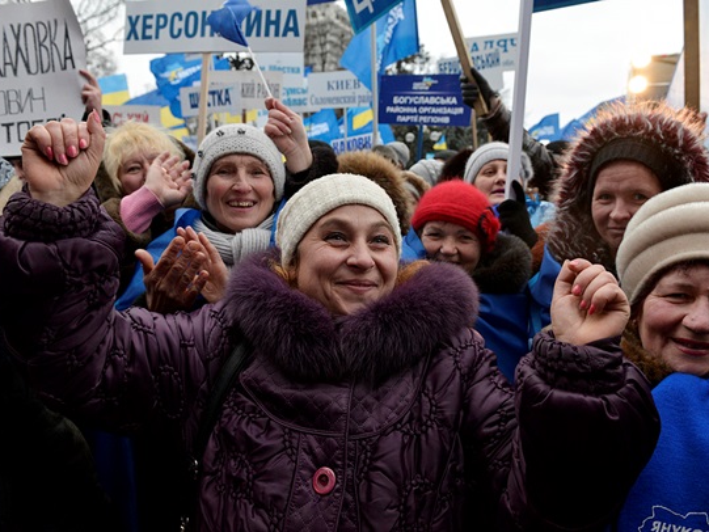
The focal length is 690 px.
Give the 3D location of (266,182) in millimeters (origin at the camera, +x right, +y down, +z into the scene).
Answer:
(-388, -368, 3061)

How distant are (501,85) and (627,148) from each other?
766cm

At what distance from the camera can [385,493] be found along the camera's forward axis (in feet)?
5.30

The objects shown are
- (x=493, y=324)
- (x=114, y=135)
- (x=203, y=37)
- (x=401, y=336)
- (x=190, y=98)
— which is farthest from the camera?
(x=190, y=98)

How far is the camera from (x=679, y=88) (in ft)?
12.4

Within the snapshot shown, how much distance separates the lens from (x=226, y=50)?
4795 mm

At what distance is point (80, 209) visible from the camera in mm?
1703

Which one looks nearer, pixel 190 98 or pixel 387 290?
pixel 387 290

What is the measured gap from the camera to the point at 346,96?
10.1 metres

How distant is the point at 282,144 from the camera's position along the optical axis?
3186mm

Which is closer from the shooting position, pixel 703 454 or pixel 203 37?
pixel 703 454

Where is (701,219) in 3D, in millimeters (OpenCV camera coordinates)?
(915, -123, 1817)

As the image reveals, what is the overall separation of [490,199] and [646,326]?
104 inches

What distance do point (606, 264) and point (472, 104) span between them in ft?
5.49

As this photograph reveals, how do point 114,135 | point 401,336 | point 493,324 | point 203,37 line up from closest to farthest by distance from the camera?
point 401,336, point 493,324, point 114,135, point 203,37

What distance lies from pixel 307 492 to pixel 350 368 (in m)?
0.31

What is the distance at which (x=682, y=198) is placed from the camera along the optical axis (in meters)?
1.91

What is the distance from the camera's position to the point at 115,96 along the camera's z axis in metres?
11.1

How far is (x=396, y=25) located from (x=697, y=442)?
762cm

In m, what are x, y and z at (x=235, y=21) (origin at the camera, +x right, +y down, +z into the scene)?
(-0.70, -1.44, 4.08)

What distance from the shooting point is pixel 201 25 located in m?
5.03

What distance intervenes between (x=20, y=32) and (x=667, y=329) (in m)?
3.08

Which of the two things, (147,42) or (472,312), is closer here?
(472,312)
